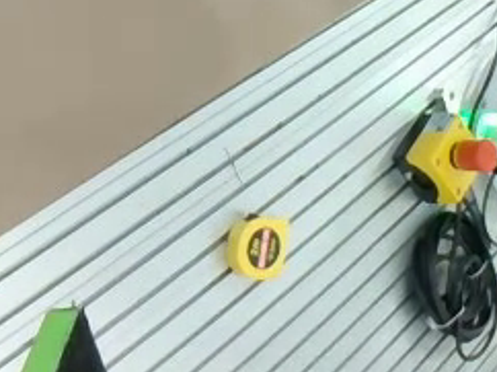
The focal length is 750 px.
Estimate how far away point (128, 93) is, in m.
0.470
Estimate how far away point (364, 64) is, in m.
0.811
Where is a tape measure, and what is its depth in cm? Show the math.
Position in the image: (255, 243)
Endpoints: (256, 216), (256, 280)
Size in pixels = 280 − 216 = 64 px
Physical size ≈ 6.0 cm
Depth = focal length × physical size ÷ size in pixels = 750 × 6.0 ÷ 64 = 70.3 cm
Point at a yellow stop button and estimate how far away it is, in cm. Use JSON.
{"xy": [444, 155], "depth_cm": 80.7}
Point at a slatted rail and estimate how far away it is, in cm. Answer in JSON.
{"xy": [243, 311], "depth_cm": 70.3}
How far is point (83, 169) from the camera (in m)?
0.448
